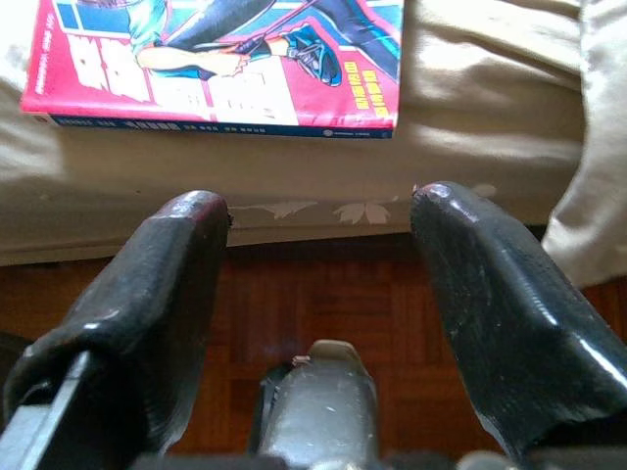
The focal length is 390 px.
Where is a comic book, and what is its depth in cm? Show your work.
Position in the image: (277, 68)
Edge pixels: (29, 69), (399, 69)
Size in pixels = 399 - 29 = 370 px
Actual size ≈ 20.1 cm
Distance from the camera = focal length · actual size / size in pixels = 390 · 20.1 / 370 = 21.2 cm
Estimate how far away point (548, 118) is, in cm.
21.3
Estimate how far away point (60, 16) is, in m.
0.217
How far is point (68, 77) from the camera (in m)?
0.213
